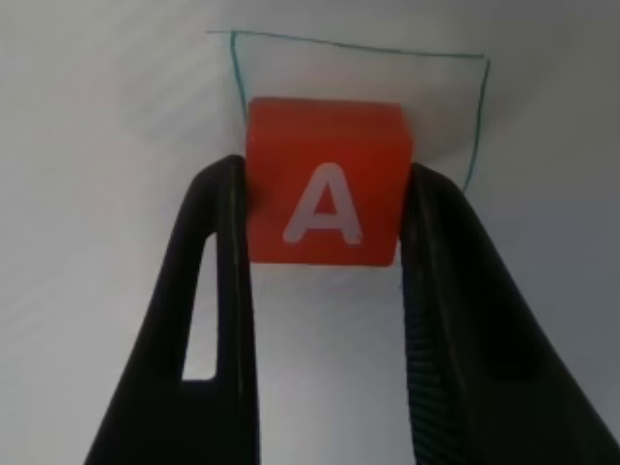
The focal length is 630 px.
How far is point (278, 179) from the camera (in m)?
0.117
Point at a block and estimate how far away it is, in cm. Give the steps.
Location: (330, 148)
Endpoints: (329, 101), (329, 264)
Size in pixels = 264 - 101 = 163 px
Physical size ≈ 3.2 cm
Distance = focal length * physical size / size in pixels = 630 * 3.2 / 163 = 12.4 cm
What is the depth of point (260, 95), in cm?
12.3
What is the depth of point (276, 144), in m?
0.114
